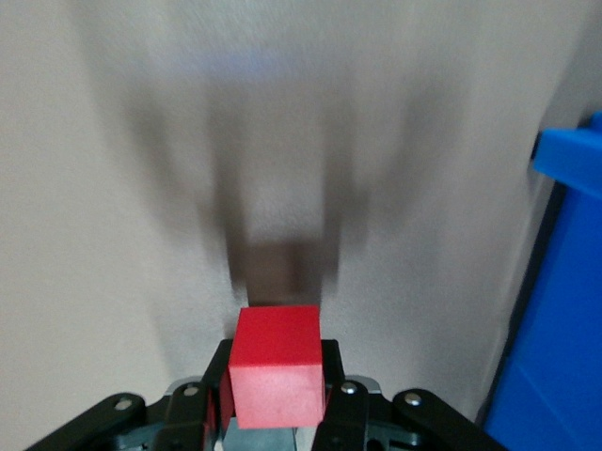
> the red cube near (277,366) broader than 7.1 centimetres
Reply YES or NO.
NO.
> Guess how far the bin near (555,310) is from the lens. I need it in cm. Number only.
16.1
> i need the depth for the red cube near (277,366)
I need it in cm. Number only.
13.0
